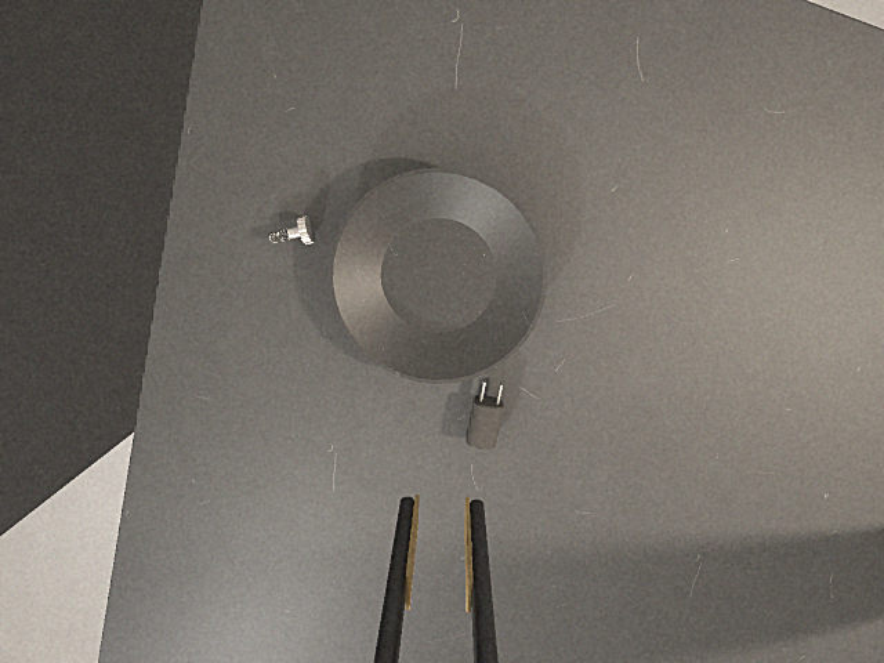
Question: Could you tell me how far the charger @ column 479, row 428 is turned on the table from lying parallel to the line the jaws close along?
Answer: ~82°.

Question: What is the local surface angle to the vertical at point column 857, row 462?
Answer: ~90°.

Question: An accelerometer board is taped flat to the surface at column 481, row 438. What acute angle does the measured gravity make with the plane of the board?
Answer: ~88°.

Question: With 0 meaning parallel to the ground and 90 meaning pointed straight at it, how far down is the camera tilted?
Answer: ~73°.

